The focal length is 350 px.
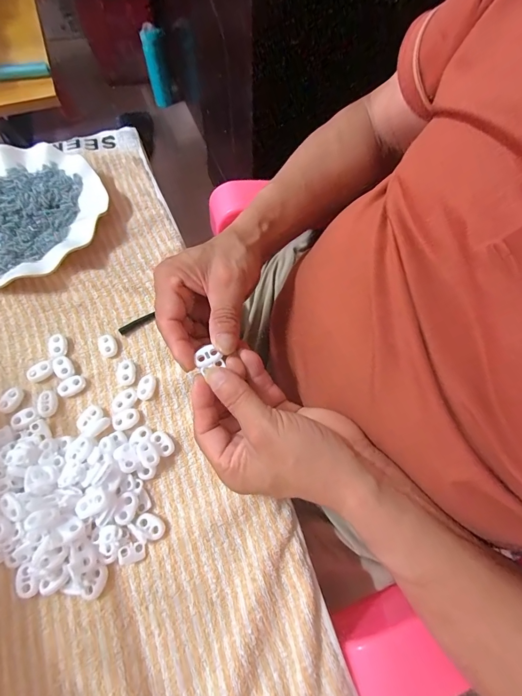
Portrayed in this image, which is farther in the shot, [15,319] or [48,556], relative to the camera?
[15,319]

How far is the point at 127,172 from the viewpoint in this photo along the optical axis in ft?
1.363

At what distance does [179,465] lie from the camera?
11.18 inches

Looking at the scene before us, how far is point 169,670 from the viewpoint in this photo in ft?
0.765

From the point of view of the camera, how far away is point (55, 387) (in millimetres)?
306

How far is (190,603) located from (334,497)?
13.3 cm

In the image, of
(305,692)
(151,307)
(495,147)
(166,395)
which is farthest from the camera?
(151,307)

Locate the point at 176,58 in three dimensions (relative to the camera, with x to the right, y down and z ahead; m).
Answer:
(-0.274, -0.941, 1.142)

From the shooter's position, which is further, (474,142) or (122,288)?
(122,288)

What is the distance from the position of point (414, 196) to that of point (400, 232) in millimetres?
25

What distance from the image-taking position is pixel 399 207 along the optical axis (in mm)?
253

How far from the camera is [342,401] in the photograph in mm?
262

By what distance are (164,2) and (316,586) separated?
1403 mm

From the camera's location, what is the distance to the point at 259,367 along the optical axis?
10.70 inches

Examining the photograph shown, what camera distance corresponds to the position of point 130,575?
0.254 meters

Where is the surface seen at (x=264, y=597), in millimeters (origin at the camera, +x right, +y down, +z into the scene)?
(2, 173, 244)

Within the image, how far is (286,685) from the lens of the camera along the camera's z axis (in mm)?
231

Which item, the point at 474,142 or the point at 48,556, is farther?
the point at 48,556

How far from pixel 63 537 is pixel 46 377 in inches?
5.32

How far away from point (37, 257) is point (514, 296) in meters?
0.398

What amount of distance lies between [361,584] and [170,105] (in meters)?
1.507

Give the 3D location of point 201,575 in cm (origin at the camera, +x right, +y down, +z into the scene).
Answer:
(-4.3, 16.5, 25.5)

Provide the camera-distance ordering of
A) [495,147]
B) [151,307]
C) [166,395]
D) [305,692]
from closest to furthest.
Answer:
[495,147]
[305,692]
[166,395]
[151,307]
